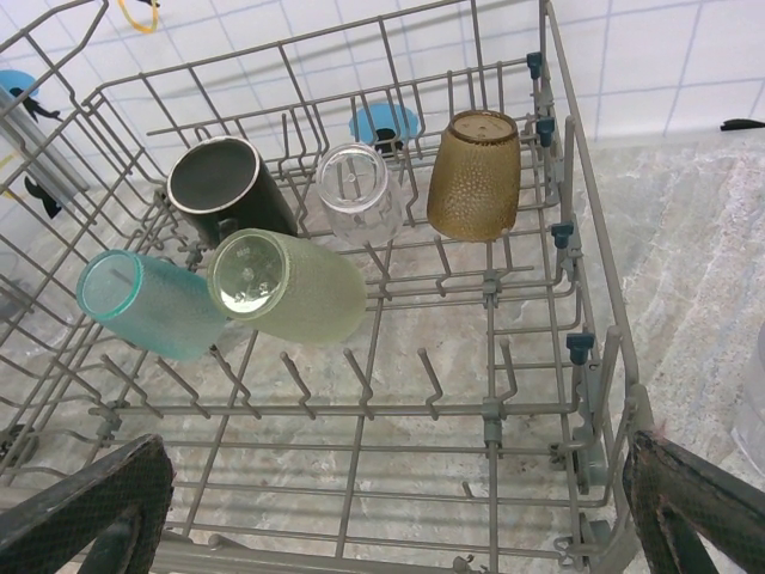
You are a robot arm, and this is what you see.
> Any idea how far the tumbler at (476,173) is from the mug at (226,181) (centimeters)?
Roughly 19.7 cm in a straight line.
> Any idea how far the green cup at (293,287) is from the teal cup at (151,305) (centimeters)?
Roughly 12.8 cm in a straight line.
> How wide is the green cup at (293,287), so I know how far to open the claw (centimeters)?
About 6.7 cm across.
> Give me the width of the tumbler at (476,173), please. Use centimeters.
6.5 cm wide.
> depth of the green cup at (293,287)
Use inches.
It's about 11.4 in away.
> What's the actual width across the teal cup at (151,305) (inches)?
2.8 in
